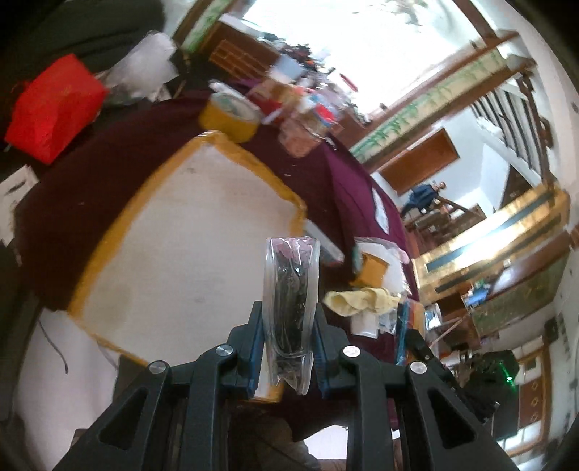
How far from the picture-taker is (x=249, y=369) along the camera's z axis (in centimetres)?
7.0

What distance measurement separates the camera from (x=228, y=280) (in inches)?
8.84

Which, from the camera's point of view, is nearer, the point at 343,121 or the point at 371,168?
the point at 343,121

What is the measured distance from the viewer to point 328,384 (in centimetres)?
6.6

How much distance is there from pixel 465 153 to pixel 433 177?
100.8 centimetres

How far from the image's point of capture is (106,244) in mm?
146

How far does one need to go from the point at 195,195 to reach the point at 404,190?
203.78 inches

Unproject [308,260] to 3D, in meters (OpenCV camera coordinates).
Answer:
(0.010, 0.005, 0.103)

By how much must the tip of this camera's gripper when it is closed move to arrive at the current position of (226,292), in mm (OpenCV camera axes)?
(-60, 9, 86)

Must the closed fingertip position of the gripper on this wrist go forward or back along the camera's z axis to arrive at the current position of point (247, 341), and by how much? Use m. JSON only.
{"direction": "back", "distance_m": 0.047}

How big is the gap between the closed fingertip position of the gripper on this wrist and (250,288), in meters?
0.11

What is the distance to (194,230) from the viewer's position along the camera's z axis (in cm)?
22.3

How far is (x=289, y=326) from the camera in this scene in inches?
3.92

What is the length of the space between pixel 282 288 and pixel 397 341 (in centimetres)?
16.5

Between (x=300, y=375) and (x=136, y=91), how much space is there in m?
1.03

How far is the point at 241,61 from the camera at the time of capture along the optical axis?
951 mm

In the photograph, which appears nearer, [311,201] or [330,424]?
[330,424]

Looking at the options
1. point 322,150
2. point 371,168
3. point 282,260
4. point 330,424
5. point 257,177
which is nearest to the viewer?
point 282,260

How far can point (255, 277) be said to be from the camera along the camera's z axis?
24.9 cm

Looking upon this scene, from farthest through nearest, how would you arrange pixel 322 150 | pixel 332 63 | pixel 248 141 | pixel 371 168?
pixel 371 168
pixel 332 63
pixel 322 150
pixel 248 141

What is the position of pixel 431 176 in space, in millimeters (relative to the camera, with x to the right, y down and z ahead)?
(3224, -1625, 3984)

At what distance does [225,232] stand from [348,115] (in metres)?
1.28

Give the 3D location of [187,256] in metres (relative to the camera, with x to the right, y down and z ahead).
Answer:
(-0.098, 0.007, 0.205)

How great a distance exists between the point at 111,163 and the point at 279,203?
0.801 ft

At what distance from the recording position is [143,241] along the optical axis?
0.18 meters

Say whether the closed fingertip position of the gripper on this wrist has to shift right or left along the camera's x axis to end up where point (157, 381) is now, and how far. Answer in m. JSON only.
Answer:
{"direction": "left", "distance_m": 0.043}

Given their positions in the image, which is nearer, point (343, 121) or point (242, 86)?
point (242, 86)
